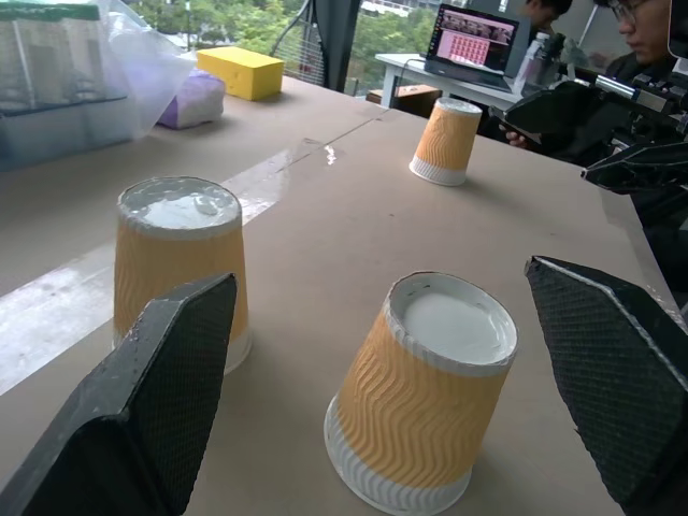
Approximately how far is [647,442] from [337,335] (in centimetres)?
20.5

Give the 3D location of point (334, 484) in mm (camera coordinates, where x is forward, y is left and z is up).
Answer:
(184, 4, -97)

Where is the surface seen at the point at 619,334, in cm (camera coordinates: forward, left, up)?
(6.7, -4.4, -1.2)

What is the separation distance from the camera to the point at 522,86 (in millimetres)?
1307

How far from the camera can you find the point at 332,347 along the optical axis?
0.250m

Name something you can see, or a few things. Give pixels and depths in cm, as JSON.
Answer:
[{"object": "laptop", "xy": [471, 38], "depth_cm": 133.5}]

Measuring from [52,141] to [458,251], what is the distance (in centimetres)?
37.4

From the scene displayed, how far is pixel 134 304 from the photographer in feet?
0.647

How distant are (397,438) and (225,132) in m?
0.445

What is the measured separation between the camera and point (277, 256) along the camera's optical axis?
318mm

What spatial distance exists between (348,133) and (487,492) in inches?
19.42

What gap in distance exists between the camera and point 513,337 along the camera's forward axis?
0.512 feet

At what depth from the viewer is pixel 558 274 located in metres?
0.088

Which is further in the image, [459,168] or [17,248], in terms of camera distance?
[459,168]

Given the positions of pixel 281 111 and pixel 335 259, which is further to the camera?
pixel 281 111

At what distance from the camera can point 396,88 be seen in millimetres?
1461

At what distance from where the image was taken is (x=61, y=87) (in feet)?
1.200
